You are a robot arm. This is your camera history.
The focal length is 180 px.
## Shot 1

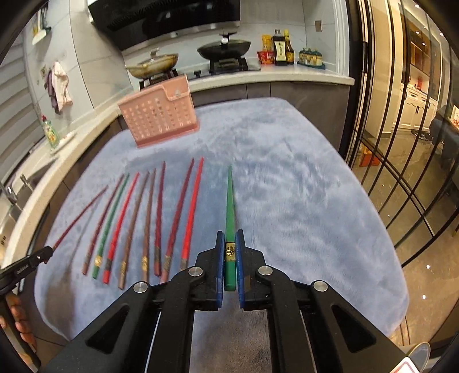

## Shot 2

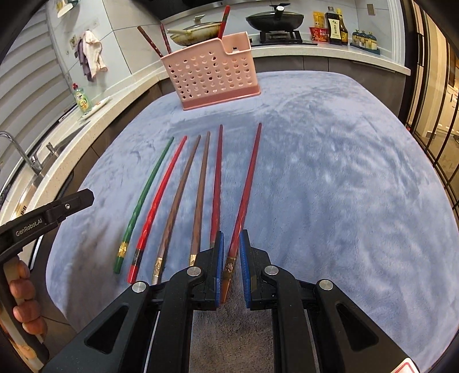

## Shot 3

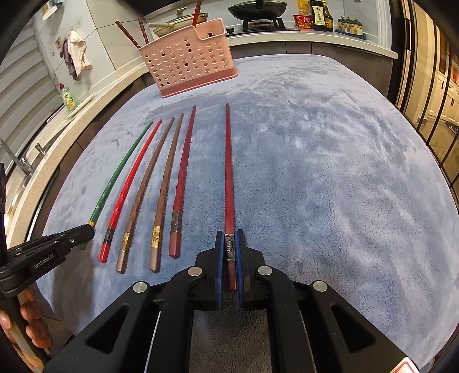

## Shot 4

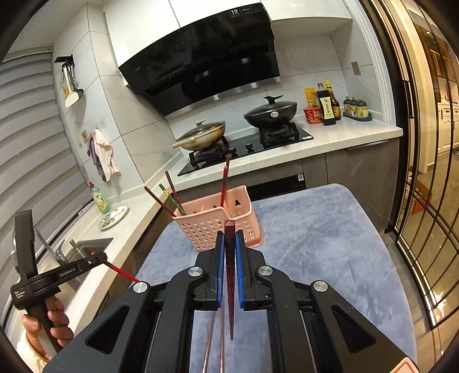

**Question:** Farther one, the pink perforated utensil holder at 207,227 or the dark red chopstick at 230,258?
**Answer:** The pink perforated utensil holder

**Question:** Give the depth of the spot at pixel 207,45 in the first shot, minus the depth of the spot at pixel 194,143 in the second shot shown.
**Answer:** 453 mm

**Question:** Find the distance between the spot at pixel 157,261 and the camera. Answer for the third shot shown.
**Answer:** About 125 mm

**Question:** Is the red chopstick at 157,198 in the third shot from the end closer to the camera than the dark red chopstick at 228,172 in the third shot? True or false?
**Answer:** False

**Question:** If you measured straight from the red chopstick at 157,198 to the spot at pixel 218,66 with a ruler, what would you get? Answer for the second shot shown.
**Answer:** About 276 mm

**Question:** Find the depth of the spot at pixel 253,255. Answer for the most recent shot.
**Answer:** About 93 mm

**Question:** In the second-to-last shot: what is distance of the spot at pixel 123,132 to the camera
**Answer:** About 303 mm

